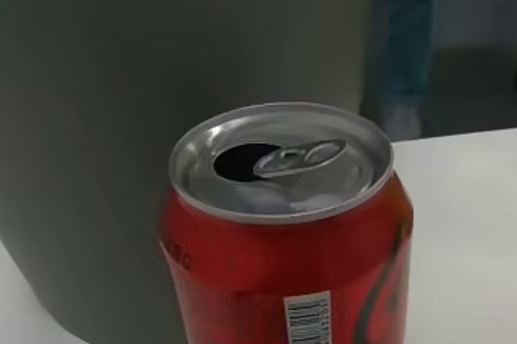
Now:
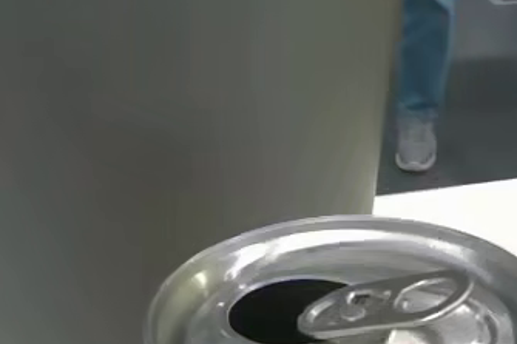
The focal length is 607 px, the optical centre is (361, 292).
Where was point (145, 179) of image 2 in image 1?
[211, 87]
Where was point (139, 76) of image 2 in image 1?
[213, 17]
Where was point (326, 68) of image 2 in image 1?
[324, 19]
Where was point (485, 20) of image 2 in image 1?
[468, 9]
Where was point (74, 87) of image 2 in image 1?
[175, 23]
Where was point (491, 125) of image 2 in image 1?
[473, 111]
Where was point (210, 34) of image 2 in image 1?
out of view
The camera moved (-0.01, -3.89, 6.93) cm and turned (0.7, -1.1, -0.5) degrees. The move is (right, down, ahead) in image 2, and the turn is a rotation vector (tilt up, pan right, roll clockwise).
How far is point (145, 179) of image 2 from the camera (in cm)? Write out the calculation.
In image 1: (211, 87)
Lens distortion: small
Corrected for the turn = (211, 87) rotated by (-0.7, 1.1, 0.5) degrees = (226, 95)
Parallax in y = 95 - 179 = -84 px
Pixels from centre = 95 - 292 = -197 px
Depth = (focal length * move down - pixels from centre * move ahead) / parallax = (607 * (-3.89) - (-197) * 6.93) / (-84) = (-2361.23 - (-1365.21)) / (-84) = -996.02 / (-84) = 11.9 cm
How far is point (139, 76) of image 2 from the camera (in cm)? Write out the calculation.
In image 1: (213, 17)
Lens distortion: small
Corrected for the turn = (213, 17) rotated by (-0.7, 1.1, 0.5) degrees = (228, 26)
Parallax in x = 228 - 139 = 89 px
Pixels from centre = 228 - 361 = -133 px
Depth = (focal length * move right - pixels from centre * move ahead) / parallax = (607 * (-0.01) - (-133) * 6.93) / 89 = (-6.07 - (-921.69)) / 89 = 915.62 / 89 = 10.3 cm
